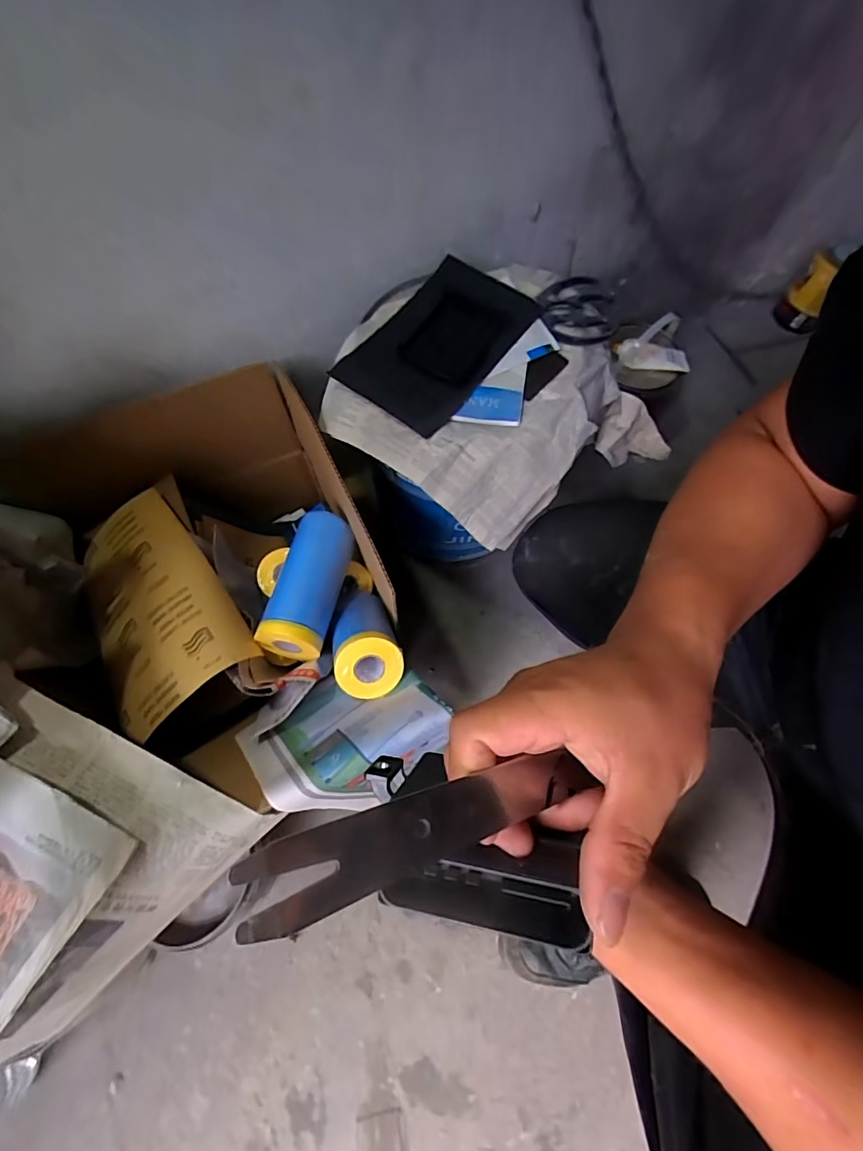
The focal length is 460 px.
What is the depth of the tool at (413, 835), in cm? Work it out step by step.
Edge pixels: (237, 929), (583, 766)
Real size across the line of sight ~ 13.5 cm
Apparent size = sqrt((583 - 237)**2 + (929 - 766)**2) = 382 px
Depth = focal length * real size / apparent size = 460 * 13.5 / 382 = 16.3 cm
